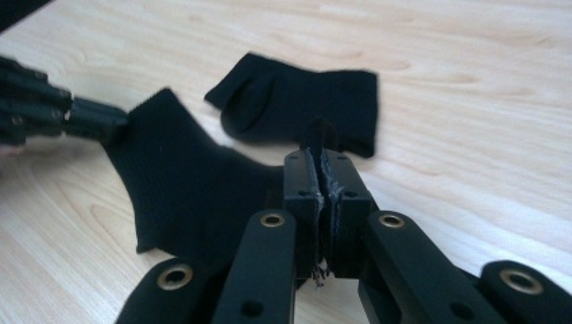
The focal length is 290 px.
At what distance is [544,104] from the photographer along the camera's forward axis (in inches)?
7.90

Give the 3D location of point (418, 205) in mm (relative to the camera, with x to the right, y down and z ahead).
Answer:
(81, 26, 177)

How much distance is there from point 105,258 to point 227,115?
0.428ft

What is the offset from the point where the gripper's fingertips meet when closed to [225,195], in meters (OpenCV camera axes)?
(-0.049, 0.014, 0.087)

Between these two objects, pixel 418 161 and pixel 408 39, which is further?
pixel 408 39

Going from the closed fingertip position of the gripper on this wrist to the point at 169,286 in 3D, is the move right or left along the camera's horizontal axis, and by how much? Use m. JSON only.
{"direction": "left", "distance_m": 0.031}

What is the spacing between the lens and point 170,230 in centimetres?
19.2

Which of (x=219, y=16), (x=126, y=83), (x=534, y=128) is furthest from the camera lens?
(x=219, y=16)

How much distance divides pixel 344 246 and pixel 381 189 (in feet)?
0.377

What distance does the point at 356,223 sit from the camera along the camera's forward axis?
7.9 cm

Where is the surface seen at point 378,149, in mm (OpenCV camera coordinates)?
(65, -9, 204)

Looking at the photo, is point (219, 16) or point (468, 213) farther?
point (219, 16)

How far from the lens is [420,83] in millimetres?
230

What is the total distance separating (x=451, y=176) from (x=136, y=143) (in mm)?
235

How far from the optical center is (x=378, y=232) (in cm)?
6.8

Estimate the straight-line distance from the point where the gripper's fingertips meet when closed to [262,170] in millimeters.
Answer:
97

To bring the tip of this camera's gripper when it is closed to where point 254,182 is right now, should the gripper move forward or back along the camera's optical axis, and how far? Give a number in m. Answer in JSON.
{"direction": "forward", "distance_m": 0.089}

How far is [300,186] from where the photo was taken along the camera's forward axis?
0.277 feet

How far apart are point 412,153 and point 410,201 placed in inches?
1.44

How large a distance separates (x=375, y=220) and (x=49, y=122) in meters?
0.233

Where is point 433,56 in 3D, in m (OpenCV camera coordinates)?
(0.125, -0.090, 0.244)

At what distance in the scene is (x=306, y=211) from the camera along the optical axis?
80mm

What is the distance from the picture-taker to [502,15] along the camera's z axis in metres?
0.258

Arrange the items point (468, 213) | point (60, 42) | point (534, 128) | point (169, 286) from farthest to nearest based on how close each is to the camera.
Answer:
point (60, 42)
point (534, 128)
point (468, 213)
point (169, 286)

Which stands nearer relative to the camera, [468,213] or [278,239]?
[278,239]

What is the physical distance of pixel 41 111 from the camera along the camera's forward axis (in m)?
0.203

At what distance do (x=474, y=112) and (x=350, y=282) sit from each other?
14.9 cm
